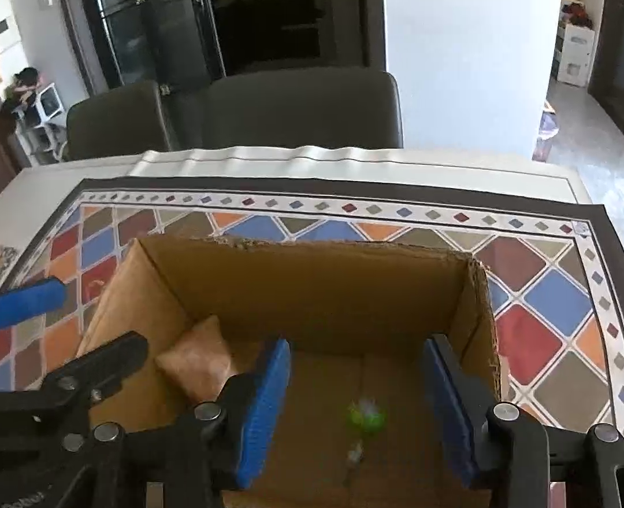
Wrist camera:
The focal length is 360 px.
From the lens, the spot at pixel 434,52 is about 102 cm away.
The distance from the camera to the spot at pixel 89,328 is 19 cm.
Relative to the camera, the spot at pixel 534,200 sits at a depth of 42 cm.
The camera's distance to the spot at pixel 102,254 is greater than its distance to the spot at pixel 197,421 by 40 cm.
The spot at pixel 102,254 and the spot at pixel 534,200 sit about 63 cm from each other.
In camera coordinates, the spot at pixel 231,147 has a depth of 61 cm.
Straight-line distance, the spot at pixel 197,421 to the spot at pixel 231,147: 59 cm.
